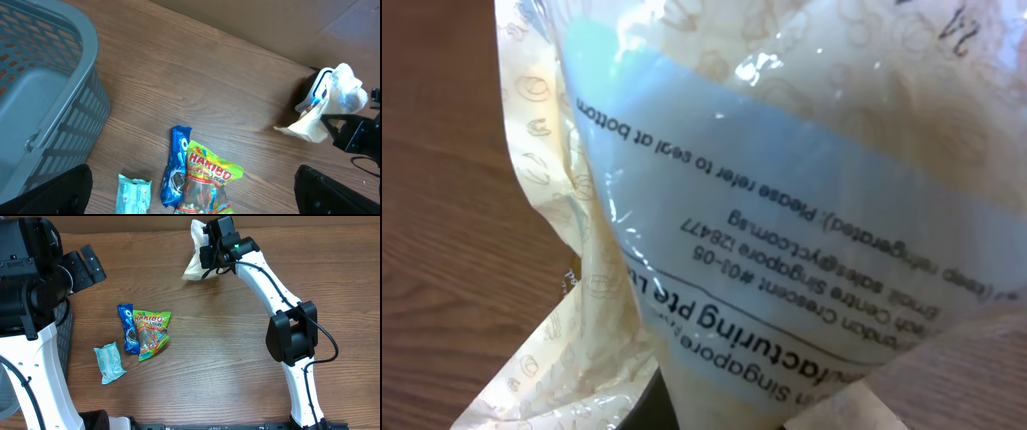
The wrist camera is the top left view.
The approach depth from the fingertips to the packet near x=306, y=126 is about 307 millimetres.
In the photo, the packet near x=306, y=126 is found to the right of the gripper.
